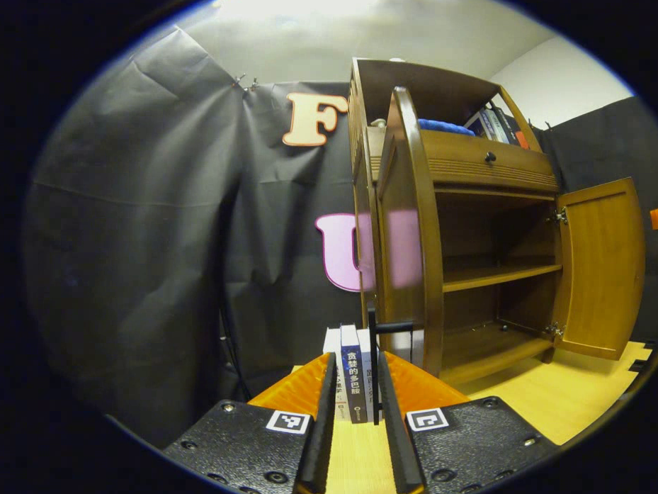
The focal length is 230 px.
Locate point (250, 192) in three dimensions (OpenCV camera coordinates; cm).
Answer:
(-26.1, -20.1, 69.3)

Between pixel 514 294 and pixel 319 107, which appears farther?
pixel 319 107

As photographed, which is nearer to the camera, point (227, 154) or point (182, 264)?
point (182, 264)

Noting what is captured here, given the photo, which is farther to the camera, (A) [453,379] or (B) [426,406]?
(A) [453,379]

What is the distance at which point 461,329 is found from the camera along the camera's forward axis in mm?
701

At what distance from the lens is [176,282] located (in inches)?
16.11

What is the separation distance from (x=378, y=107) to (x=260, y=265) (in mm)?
800

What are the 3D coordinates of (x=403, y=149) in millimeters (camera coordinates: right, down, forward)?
(53, -82, 146)

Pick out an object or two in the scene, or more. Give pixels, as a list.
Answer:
- square black-and-white marker (289, 422)

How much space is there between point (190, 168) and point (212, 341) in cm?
50.5

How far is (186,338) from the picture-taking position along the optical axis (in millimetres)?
391

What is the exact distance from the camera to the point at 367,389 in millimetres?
364

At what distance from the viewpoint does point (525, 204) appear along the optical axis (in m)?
0.463

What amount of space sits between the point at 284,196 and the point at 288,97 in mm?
530

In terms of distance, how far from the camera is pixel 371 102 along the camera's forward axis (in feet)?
2.294

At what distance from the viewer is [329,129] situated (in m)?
0.774

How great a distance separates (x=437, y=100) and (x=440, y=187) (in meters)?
0.620

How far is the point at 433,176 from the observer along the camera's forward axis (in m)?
0.375
